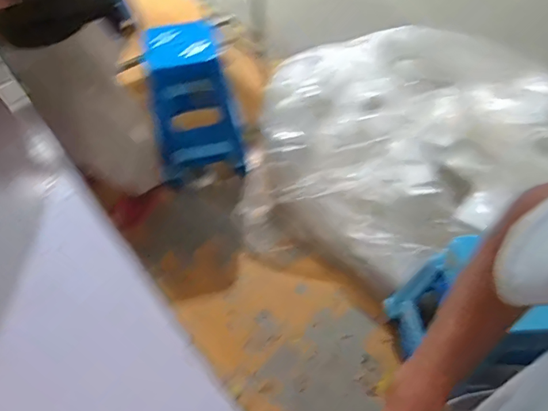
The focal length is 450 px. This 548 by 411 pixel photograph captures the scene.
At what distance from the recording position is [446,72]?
1.747 metres

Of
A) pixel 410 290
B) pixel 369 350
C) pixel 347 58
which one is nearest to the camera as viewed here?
pixel 410 290

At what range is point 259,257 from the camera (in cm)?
185.6

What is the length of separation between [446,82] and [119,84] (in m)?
1.259

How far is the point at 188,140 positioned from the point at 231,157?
0.208m

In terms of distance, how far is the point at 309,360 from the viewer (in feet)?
5.215

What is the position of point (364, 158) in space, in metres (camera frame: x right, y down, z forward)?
(0.332, -0.175, 1.651)

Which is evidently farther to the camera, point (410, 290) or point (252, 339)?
point (252, 339)

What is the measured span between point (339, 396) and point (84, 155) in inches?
50.93

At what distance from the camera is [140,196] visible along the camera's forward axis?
1.887 meters

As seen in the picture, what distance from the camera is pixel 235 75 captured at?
8.751 ft

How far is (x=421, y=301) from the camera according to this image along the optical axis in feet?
4.479

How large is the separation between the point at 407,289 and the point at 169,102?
1135 mm

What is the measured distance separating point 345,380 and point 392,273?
411 mm

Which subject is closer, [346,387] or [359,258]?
[346,387]

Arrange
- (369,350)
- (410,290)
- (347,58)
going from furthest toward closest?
(347,58), (369,350), (410,290)

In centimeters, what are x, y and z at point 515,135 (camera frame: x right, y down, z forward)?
(79.8, -23.1, 148.2)

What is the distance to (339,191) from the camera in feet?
5.497

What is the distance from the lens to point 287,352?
5.295 ft

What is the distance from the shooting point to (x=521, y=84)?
5.393 ft

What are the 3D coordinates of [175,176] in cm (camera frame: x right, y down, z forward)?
(-43.1, -12.8, 196.7)

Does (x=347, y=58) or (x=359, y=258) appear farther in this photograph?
(x=347, y=58)

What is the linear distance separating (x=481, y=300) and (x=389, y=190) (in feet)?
4.094
